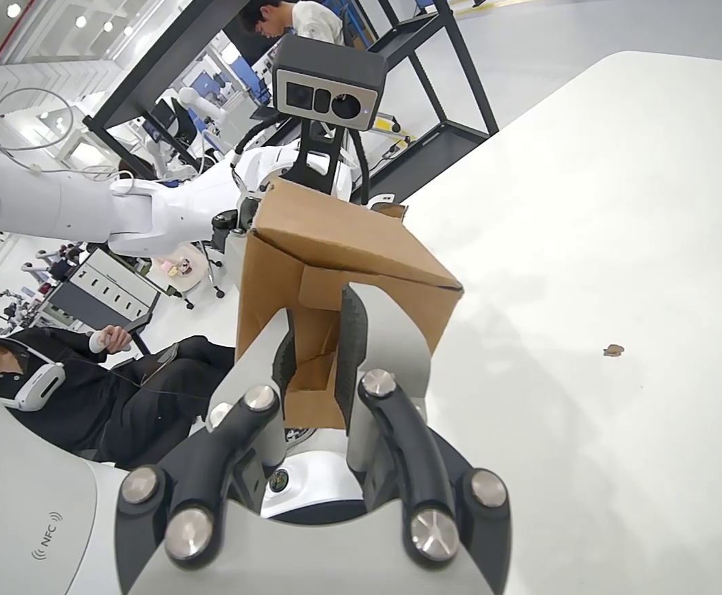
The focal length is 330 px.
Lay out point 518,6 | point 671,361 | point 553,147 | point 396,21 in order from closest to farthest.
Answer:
point 671,361
point 553,147
point 396,21
point 518,6

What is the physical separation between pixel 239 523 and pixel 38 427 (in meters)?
1.140

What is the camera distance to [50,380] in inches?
29.78

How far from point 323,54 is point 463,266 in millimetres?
288

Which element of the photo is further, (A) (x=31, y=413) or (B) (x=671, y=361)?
(A) (x=31, y=413)

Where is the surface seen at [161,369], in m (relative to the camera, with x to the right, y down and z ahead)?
(-0.579, 0.214, 0.885)

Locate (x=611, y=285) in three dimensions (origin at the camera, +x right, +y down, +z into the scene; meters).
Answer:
(0.220, -0.009, 0.310)

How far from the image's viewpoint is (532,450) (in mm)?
265

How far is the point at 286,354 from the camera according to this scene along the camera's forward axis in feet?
0.354

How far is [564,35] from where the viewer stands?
6.050ft

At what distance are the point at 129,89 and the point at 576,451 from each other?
0.987 m

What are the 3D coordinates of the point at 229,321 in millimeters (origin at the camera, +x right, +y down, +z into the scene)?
(-829, 164, 1952)

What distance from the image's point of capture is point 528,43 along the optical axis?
2043mm

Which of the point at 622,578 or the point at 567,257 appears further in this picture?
the point at 567,257

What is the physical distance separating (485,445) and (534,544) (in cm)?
7.2

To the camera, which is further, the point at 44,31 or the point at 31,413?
the point at 44,31

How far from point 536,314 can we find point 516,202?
17.7 cm

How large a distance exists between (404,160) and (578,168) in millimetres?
800

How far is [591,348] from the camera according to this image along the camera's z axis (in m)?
0.287

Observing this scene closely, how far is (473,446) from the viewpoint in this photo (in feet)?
0.948

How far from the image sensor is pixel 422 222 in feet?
1.710

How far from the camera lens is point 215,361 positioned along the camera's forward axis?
0.959 m

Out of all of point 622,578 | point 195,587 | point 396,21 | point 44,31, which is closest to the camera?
point 195,587
